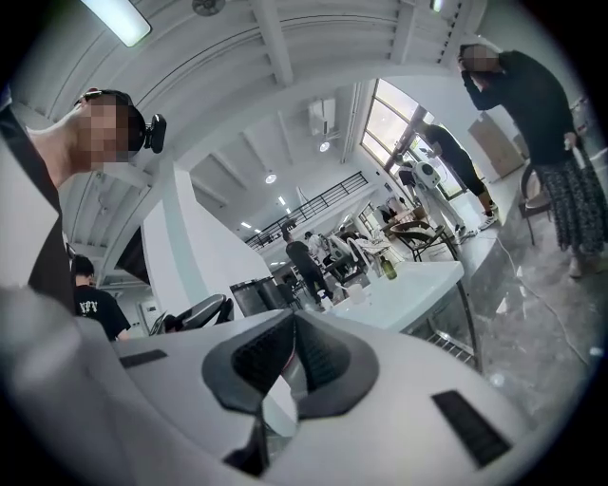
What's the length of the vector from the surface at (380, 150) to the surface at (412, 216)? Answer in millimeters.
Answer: The actual distance between the surface at (380, 150) and the surface at (412, 216) is close to 3131 mm.
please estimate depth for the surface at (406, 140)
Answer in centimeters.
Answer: The surface at (406, 140) is at a depth of 361.0 cm.
